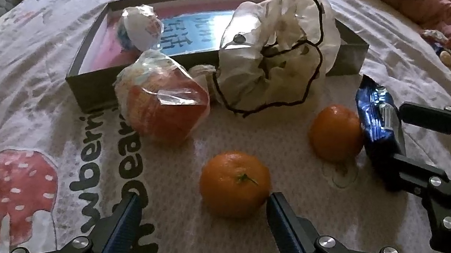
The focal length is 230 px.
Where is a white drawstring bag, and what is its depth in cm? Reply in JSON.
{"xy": [281, 43], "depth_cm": 15.5}
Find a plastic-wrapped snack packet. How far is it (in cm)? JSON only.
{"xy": [163, 103], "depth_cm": 11.9}
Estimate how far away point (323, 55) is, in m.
0.145
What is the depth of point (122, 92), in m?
0.134
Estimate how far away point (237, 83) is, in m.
0.154
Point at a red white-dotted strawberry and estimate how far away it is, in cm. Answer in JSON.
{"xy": [17, 183], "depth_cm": 12.9}
